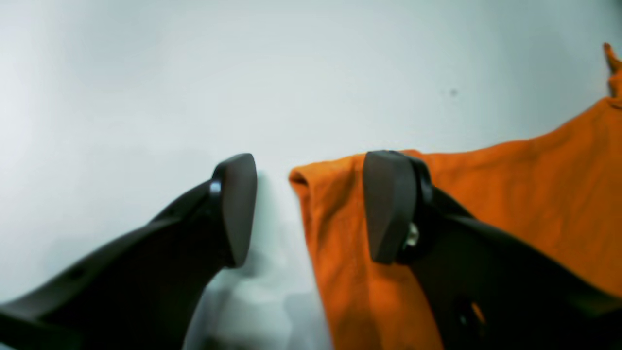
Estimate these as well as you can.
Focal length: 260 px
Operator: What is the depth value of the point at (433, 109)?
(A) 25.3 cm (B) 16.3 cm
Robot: B
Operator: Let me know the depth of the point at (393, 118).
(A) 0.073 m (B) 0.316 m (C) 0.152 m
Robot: C
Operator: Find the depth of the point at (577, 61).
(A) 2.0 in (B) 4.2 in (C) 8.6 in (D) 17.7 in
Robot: C
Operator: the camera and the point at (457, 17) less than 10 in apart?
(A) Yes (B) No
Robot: A
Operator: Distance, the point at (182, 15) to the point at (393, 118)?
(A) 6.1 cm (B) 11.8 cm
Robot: B
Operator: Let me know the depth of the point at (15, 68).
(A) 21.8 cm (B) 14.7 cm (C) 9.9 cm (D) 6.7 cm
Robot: C
